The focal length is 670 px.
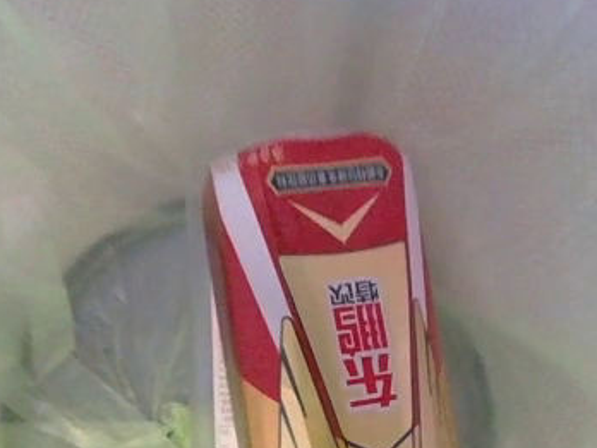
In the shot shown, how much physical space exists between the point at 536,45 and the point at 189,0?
0.568ft

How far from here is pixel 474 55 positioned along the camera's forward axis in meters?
0.335

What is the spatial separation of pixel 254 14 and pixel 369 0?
5.4 cm

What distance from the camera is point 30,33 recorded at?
1.182 ft

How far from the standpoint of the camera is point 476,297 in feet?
1.061

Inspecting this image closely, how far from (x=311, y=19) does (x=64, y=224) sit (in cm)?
15.8

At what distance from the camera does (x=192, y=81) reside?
12.69 inches

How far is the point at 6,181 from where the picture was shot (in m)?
0.340

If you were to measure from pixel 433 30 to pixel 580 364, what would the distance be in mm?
170

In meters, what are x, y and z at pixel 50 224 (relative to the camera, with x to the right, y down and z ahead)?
(-0.127, 0.000, 0.334)

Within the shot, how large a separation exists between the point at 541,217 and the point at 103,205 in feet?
0.713

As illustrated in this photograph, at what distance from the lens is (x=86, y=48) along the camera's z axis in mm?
346

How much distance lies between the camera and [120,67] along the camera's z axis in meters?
0.340

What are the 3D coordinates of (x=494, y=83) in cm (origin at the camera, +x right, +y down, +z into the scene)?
(9.7, -7.0, 34.1)

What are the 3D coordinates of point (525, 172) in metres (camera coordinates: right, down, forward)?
(0.112, -0.025, 0.340)

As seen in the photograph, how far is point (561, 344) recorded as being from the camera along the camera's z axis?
12.47 inches

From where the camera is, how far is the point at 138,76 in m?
0.336
